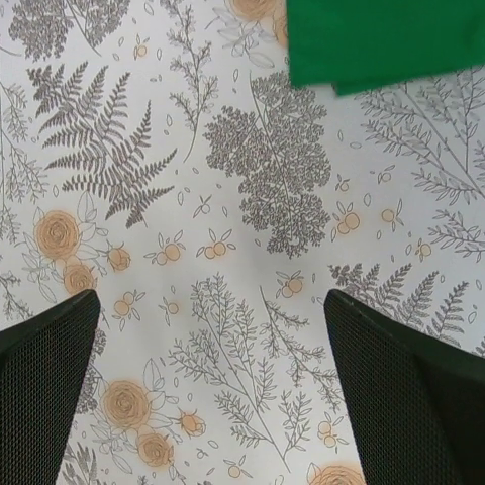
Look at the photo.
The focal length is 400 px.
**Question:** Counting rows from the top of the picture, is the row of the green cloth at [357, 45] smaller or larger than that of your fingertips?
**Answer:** smaller

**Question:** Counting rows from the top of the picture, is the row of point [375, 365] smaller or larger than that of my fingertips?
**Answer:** larger

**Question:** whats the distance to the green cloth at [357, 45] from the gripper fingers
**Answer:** 0.217 metres

